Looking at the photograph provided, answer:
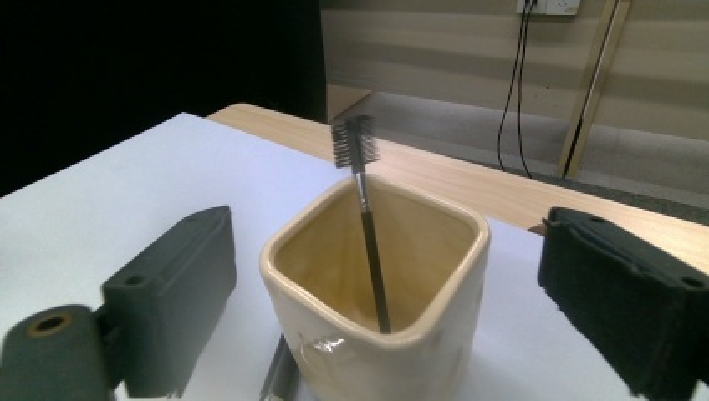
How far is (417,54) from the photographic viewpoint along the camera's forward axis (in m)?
1.426

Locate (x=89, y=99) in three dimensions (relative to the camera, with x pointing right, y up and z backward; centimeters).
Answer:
(-57.7, 21.9, -78.6)

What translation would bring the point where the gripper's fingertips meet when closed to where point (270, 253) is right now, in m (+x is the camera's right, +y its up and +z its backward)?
(-0.045, -0.016, -0.044)

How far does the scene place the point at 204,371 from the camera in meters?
0.231

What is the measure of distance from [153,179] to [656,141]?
1.451 m

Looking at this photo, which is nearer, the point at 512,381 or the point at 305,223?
the point at 305,223

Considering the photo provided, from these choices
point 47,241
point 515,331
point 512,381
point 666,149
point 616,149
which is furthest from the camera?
point 616,149

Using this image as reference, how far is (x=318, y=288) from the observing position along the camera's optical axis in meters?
0.203

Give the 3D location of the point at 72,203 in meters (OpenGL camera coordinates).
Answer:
(-0.315, -0.004, -0.404)

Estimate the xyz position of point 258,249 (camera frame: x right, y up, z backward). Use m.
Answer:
(-0.082, -0.043, -0.313)

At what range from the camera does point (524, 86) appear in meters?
1.271

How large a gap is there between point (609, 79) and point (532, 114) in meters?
0.249

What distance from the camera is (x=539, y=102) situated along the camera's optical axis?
1280 mm

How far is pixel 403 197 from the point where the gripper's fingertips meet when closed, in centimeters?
7.4

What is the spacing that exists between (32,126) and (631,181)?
175.5 cm

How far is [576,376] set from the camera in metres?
0.205

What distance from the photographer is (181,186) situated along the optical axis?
1.332ft

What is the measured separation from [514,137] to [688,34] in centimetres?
56.4

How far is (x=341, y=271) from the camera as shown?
214 mm

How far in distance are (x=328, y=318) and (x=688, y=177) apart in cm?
155.6

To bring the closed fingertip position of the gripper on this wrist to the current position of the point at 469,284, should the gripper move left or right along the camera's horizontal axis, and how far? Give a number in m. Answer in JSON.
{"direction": "right", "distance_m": 0.037}

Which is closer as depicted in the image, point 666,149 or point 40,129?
point 40,129

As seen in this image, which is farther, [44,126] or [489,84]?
[489,84]

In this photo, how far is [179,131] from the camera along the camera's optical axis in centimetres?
52.3

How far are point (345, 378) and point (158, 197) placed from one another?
0.328m

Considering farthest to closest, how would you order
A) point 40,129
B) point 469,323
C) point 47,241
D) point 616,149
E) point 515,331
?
point 616,149, point 40,129, point 47,241, point 515,331, point 469,323

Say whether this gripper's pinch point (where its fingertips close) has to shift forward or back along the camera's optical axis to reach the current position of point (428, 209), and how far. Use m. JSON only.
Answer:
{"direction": "forward", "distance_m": 0.065}
